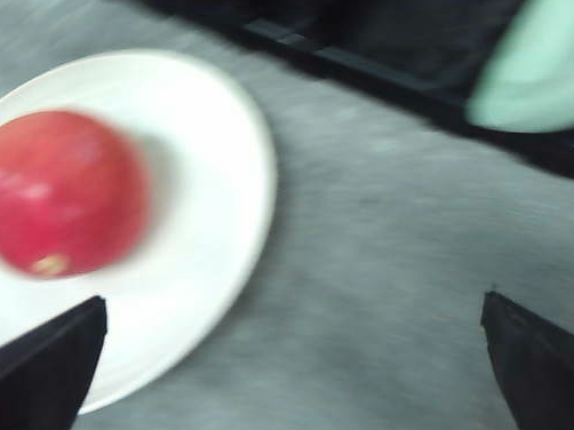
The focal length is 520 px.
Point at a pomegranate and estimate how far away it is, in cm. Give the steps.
Location: (61, 183)
Edge pixels: (60, 111), (60, 276)
Size in the image = 276 - 111 = 165 px
Physical size ~ 7.3 cm
Distance = focal length * physical size / size in the image = 520 * 7.3 / 165 = 23.0 cm
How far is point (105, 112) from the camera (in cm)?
31.6
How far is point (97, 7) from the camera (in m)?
0.37
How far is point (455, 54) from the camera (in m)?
0.28
